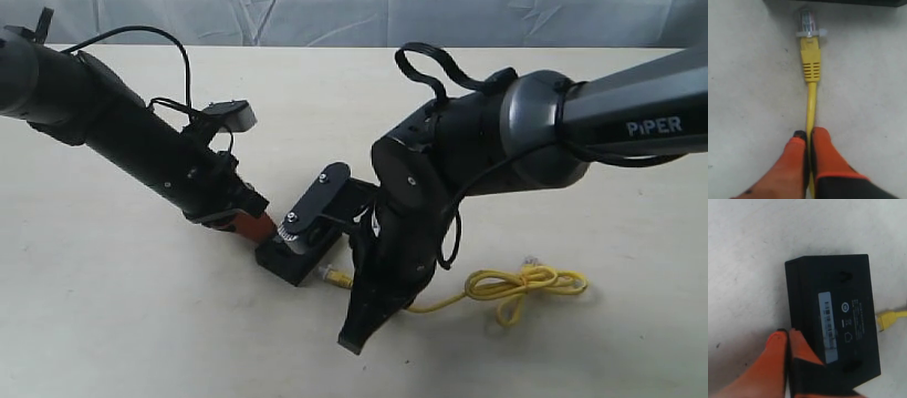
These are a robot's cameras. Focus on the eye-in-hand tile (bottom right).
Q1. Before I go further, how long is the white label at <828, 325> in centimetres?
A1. Approximately 4 centimetres.

